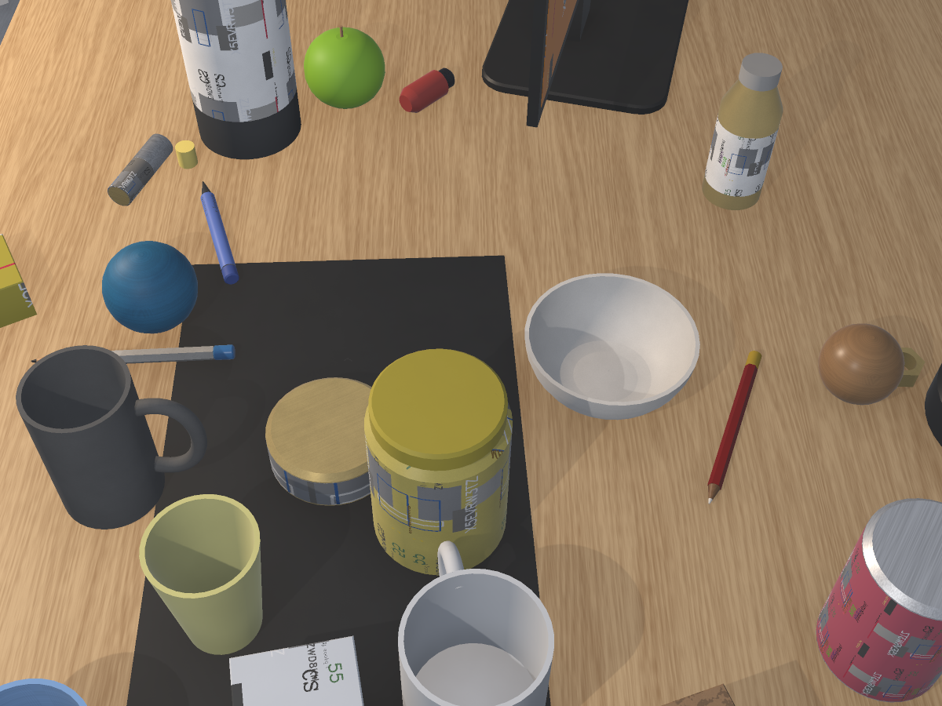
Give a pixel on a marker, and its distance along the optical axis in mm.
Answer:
(219,236), 886 mm

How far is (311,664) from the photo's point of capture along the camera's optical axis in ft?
1.949

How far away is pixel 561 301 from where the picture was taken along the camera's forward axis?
819 millimetres

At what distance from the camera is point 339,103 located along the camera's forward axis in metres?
0.985

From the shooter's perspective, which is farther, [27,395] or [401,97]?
[401,97]

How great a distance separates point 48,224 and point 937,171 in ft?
2.423

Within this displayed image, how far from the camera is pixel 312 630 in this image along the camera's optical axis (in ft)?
2.251

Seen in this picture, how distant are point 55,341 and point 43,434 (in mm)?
197

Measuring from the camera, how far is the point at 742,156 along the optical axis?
89.0cm

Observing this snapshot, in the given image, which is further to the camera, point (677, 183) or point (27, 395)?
point (677, 183)

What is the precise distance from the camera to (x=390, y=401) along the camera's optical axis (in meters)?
0.637

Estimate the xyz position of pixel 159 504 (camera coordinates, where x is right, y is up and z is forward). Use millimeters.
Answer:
(-203, -99, 742)

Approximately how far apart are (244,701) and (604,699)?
0.694 ft

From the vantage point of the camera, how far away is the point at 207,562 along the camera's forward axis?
680 mm

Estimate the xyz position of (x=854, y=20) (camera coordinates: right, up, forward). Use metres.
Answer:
(0.373, 0.324, 1.110)

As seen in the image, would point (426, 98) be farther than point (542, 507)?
Yes

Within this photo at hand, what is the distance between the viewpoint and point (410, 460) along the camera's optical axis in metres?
0.619

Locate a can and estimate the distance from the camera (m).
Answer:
(889, 605), 0.595 m

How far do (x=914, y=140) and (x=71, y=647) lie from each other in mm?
787
